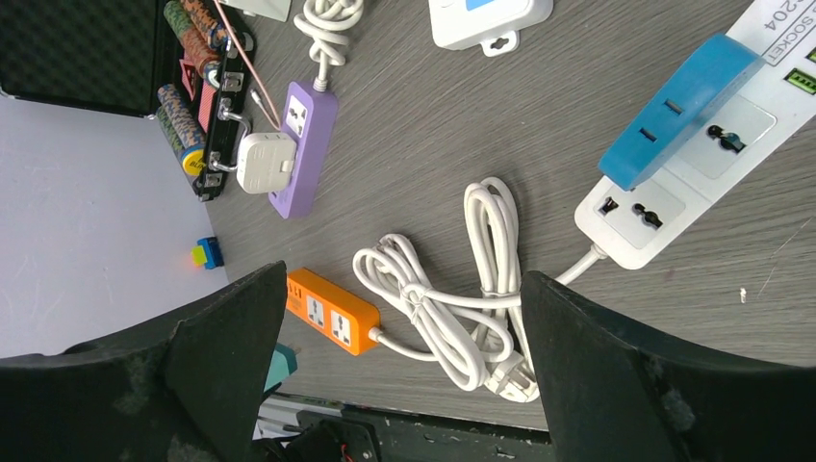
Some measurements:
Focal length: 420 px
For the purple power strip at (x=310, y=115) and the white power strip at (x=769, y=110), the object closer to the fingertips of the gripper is the white power strip.
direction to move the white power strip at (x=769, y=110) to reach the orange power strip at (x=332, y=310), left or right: left
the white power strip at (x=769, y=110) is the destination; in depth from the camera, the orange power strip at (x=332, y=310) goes closer
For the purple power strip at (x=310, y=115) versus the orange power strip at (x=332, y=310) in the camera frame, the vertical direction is up.
